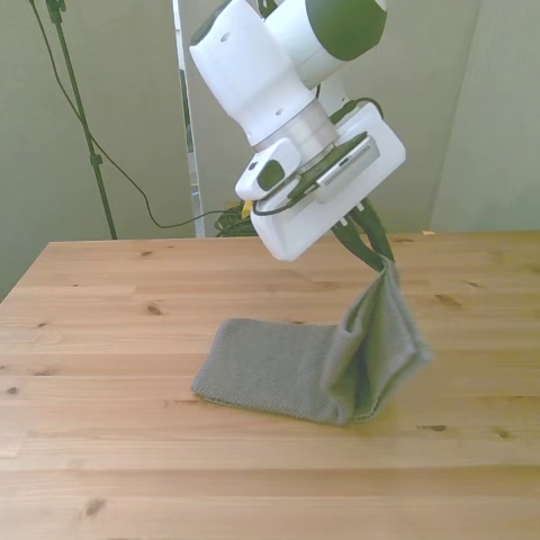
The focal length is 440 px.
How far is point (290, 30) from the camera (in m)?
0.472
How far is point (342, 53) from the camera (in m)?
0.472
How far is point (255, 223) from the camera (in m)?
0.488
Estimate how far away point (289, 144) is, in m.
0.459
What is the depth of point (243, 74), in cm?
43.7
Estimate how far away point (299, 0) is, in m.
0.460
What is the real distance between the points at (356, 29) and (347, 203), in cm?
17.7
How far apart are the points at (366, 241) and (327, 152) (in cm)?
11.8
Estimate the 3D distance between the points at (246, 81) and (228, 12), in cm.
6.5
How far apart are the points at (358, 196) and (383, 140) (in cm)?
6.9
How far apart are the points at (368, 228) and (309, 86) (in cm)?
18.2
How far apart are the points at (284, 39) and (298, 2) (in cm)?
3.7
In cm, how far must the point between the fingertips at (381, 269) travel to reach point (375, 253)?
3.0
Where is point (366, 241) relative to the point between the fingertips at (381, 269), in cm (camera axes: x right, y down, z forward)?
-2.6, -3.4, -2.3
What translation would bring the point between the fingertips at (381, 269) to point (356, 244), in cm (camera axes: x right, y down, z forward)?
-3.9, -2.9, -2.6
